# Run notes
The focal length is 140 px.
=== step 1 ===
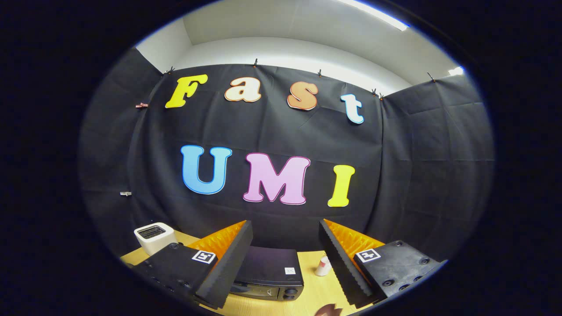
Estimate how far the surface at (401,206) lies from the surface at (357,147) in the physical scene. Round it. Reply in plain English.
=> The 3D distance between the surface at (357,147) and the surface at (401,206) comes to 0.59 metres.
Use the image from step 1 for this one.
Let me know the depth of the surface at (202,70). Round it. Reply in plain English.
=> The surface at (202,70) sits 0.76 metres from the camera.
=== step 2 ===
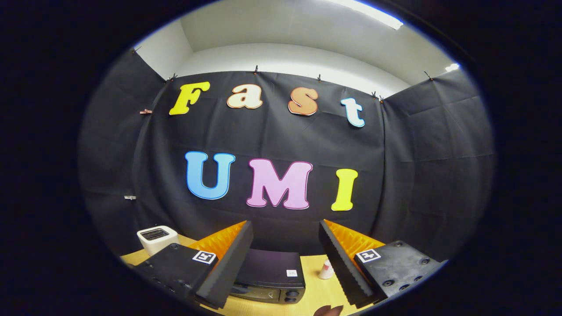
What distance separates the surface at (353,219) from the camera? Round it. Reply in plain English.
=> The distance from the camera to the surface at (353,219) is 0.84 metres.
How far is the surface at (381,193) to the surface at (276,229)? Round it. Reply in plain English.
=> The estimated distance from the surface at (276,229) to the surface at (381,193) is 0.80 metres.
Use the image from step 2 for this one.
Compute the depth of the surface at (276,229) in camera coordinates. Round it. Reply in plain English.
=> The distance from the camera to the surface at (276,229) comes out to 0.79 metres.
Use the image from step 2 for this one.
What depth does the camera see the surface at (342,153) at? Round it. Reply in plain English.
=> The surface at (342,153) appears at a camera distance of 0.88 metres.
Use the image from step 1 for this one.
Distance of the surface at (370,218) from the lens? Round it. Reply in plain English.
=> The surface at (370,218) sits 0.88 metres from the camera.
